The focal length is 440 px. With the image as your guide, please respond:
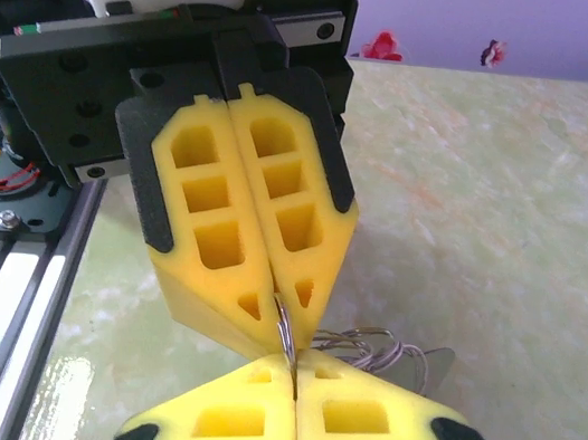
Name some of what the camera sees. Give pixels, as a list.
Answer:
- keyring (284,332)

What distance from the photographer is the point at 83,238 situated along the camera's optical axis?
328mm

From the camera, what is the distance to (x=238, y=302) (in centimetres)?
9.6

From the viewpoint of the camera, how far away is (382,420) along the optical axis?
0.072m

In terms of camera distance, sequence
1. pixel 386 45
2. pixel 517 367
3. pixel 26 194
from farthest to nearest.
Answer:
1. pixel 386 45
2. pixel 26 194
3. pixel 517 367

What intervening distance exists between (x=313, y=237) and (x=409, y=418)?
51mm

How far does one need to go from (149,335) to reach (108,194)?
0.135 meters

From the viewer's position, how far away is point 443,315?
0.320 meters

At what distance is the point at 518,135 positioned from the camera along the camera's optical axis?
0.496 m

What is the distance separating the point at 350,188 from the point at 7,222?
0.967ft

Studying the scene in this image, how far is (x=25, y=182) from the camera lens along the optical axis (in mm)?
331

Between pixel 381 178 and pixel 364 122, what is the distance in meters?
0.090

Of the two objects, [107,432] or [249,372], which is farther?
[107,432]

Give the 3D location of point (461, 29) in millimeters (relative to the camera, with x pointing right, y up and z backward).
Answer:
(249, 284, -638)

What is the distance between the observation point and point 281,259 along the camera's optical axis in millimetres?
99

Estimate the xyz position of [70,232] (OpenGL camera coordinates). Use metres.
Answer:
(-0.167, -0.010, -0.323)

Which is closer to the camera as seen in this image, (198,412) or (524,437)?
(198,412)

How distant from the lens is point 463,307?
32.7 cm
